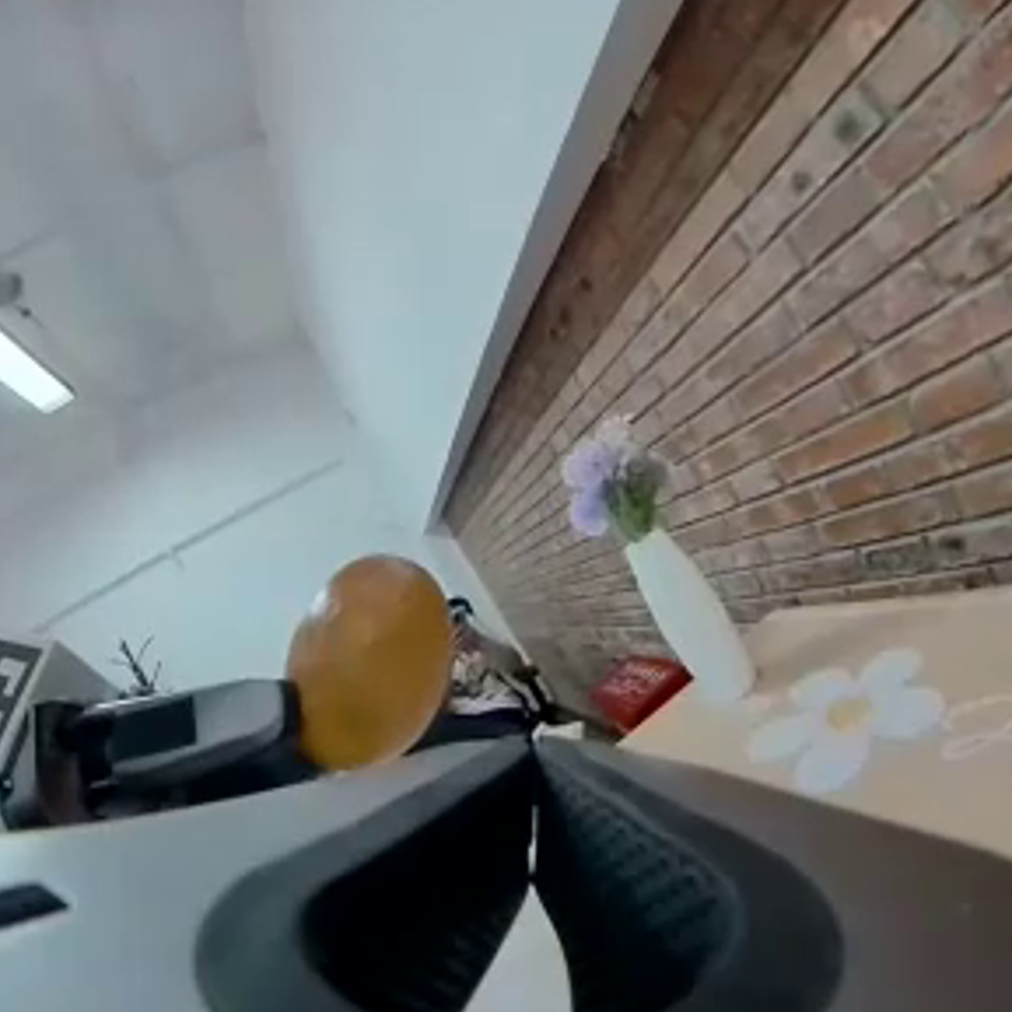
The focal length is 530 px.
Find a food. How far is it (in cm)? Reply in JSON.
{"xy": [372, 660], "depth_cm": 18.6}
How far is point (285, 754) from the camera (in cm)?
16.7
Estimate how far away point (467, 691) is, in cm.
183.8
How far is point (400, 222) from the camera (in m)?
1.177
